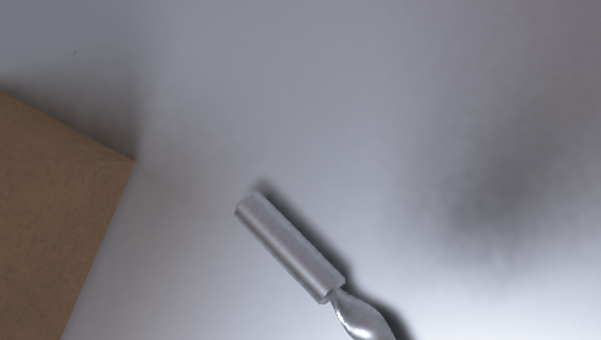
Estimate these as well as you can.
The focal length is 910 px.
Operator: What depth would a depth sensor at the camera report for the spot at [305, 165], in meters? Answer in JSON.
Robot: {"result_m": 0.225}
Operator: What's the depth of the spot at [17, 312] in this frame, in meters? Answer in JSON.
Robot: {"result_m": 0.222}
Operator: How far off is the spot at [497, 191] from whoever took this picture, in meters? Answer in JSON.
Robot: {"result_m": 0.209}
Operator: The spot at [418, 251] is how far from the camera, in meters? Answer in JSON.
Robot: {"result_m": 0.215}
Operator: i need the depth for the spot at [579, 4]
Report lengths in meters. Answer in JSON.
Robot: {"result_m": 0.203}
